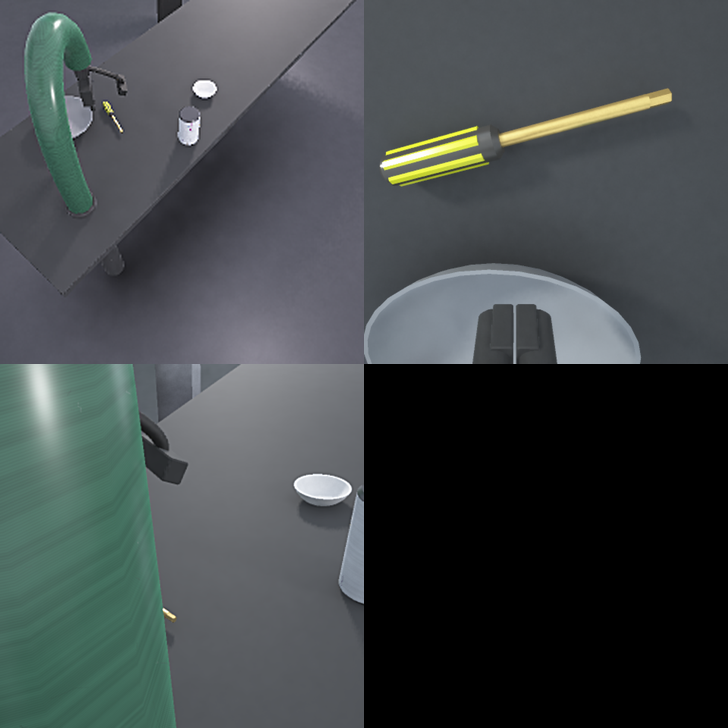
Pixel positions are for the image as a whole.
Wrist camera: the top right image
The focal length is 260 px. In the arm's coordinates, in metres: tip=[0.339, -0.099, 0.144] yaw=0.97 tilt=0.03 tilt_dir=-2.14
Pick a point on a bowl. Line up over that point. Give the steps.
Bowl: at (458, 301)
Where the gripper would land: (517, 216)
Gap right in the picture ~ -0.046 m
Gap up in the picture ~ -0.079 m
Picture right, in the arm's axes = (cos(yaw), sin(yaw)) = (cos(0.97), sin(0.97)) = (0.565, 0.825)
Picture up, in the arm's axes = (-sin(yaw), cos(yaw)) = (-0.825, 0.565)
Move = gap right * picture right + gap up * picture up = -0.046 * (0.565, 0.825) + (-0.079) * (-0.825, 0.565) = (0.039, -0.083) m
New position = tip + move = (0.339, -0.099) + (0.039, -0.083) = (0.378, -0.182) m
Distance to move = sqrt(0.039**2 + (-0.083)**2) = 0.092 m
Already lined up (within 0.02 m)? 0.092 >= 0.02, so no
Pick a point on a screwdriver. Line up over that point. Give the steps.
Screwdriver: at (492, 142)
Where the gripper would land: (517, 216)
Gap right in the picture ~ -0.012 m
Gap up in the picture ~ 0.057 m
Picture right, in the arm's axes = (cos(yaw), sin(yaw)) = (cos(0.97), sin(0.97)) = (0.565, 0.825)
Picture up, in the arm's axes = (-sin(yaw), cos(yaw)) = (-0.825, 0.565)
Move = gap right * picture right + gap up * picture up = -0.012 * (0.565, 0.825) + 0.057 * (-0.825, 0.565) = (-0.054, 0.022) m
New position = tip + move = (0.339, -0.099) + (-0.054, 0.022) = (0.285, -0.077) m
Distance to move = sqrt((-0.054)**2 + 0.022**2) = 0.058 m
Already lined up (within 0.02 m)? 0.058 >= 0.02, so no
